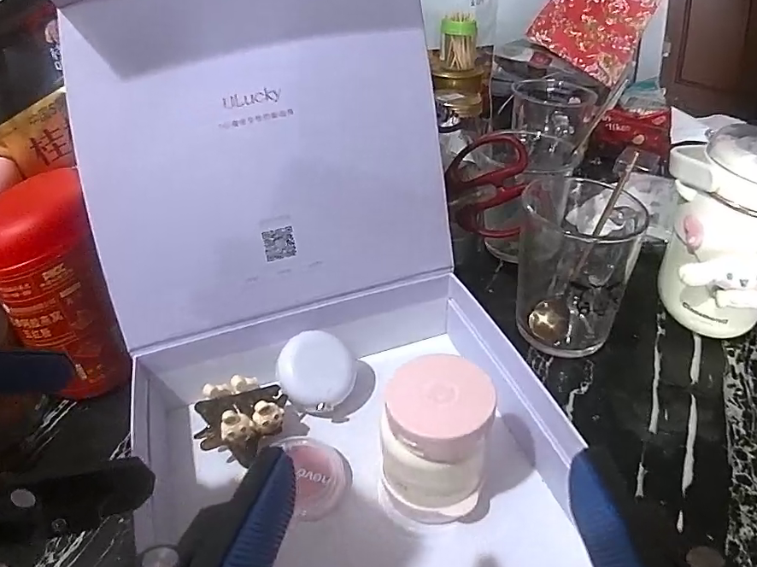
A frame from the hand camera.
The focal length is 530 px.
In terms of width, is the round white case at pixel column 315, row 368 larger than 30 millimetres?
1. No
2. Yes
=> 2. Yes
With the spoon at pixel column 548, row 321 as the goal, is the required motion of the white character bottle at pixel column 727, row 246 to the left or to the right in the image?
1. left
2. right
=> 1. left
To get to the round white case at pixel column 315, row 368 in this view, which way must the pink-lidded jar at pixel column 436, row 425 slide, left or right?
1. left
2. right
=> 1. left
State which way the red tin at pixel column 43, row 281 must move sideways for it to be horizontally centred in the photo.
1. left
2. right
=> 2. right
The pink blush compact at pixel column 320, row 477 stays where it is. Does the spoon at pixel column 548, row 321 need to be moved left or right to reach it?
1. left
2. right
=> 1. left
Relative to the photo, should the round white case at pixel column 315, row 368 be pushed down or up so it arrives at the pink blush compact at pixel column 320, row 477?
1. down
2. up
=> 1. down
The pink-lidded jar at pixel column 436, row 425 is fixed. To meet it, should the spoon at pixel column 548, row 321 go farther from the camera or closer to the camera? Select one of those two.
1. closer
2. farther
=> 1. closer
